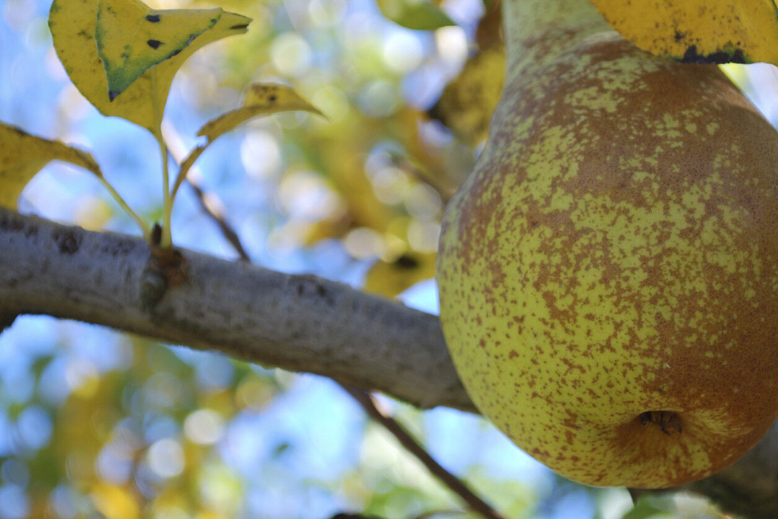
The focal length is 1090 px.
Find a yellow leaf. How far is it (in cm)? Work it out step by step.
Pixel: (116, 40)
Edges: (50, 18), (244, 30)
Size in the image = √((244 − 50)² + (30 − 18)²) = 194 px
Real size ≈ 3.6 cm
Distance from the camera = focal length × real size / size in the image = 1090 × 3.6 / 194 = 20.2 cm
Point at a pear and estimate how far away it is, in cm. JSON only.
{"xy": [631, 254], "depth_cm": 19.6}
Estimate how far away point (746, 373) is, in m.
0.200
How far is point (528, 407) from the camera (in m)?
0.214
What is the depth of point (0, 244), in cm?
23.3
